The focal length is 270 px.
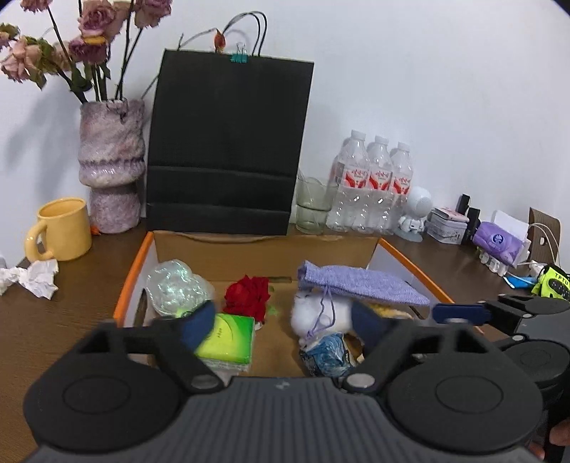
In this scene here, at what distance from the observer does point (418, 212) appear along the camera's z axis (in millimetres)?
594

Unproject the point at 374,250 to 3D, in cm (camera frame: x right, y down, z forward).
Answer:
(14.1, 1.7, 39.9)

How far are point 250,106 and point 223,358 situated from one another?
36.4 centimetres

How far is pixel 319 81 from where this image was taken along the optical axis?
1.577ft

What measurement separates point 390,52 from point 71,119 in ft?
2.391

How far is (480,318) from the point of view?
174mm

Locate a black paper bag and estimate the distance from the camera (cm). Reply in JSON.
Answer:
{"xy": [228, 150], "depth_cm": 40.8}

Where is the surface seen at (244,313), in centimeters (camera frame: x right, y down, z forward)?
(-4.0, 7.6, 26.3)

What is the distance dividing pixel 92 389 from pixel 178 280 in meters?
0.216

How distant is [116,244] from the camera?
393 millimetres

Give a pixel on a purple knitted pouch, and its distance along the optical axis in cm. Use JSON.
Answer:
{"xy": [360, 285], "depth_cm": 26.1}

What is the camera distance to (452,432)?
0.035 m

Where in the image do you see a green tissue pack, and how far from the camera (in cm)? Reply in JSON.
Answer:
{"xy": [228, 338], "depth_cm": 18.4}

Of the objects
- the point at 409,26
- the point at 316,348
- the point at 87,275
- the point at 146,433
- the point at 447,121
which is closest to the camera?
the point at 146,433

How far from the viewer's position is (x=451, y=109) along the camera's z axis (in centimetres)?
55.5

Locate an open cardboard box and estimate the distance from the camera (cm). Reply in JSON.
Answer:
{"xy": [264, 249], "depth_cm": 35.0}

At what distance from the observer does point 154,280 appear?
0.251 metres

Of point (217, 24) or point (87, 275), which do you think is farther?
point (217, 24)

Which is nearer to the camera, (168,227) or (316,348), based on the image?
(316,348)

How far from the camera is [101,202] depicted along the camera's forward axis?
39.0cm

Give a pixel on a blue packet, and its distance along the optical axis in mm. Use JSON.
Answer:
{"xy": [326, 354], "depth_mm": 225}

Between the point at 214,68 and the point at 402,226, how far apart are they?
553mm

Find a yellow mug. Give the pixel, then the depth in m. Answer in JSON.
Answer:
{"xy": [62, 230], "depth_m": 0.298}
